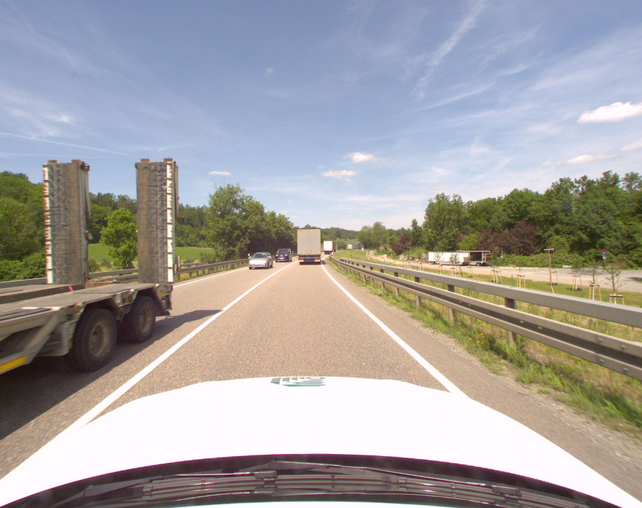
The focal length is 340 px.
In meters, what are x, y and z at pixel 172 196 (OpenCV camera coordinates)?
(-3.42, -1.31, 7.41)

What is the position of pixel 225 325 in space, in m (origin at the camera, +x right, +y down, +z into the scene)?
(-1.99, 1.45, 6.79)

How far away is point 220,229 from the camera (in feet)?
181

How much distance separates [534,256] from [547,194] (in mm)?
16946

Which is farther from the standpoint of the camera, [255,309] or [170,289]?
[255,309]

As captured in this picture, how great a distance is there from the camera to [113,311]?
4.55 meters

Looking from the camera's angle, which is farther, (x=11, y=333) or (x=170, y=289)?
(x=170, y=289)

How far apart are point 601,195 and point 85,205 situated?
9011 cm

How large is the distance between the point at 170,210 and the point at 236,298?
4.48m

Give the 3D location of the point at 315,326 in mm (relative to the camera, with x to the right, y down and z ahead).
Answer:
(-144, 1469, 6993)

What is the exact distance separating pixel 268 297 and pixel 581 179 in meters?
93.4

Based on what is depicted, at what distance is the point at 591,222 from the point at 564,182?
56.1 feet

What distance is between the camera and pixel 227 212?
52.6 metres

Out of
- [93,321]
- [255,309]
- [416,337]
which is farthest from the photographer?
[255,309]

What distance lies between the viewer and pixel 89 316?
4.04 metres

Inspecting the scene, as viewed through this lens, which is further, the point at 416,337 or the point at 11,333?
the point at 416,337

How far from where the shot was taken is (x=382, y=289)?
12966mm

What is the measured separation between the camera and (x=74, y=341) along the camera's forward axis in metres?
3.74

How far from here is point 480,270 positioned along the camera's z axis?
68880 mm

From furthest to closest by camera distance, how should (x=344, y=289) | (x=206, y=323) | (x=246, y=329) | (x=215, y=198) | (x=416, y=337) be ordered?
(x=215, y=198), (x=344, y=289), (x=206, y=323), (x=246, y=329), (x=416, y=337)

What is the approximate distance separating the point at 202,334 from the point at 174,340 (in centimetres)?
56

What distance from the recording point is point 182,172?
753 centimetres

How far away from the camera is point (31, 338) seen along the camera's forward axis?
3.14 m
